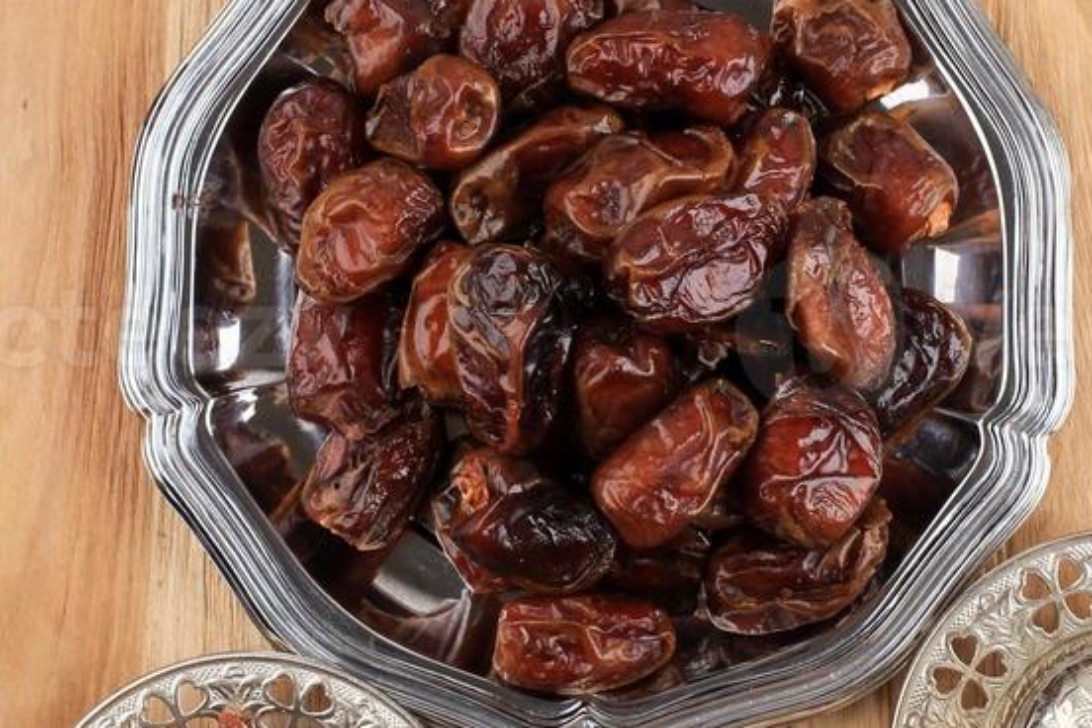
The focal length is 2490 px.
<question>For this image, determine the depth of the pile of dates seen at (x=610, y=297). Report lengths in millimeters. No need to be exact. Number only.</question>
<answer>551</answer>
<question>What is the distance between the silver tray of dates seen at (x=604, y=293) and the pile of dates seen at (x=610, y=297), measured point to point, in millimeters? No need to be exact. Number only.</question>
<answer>9</answer>
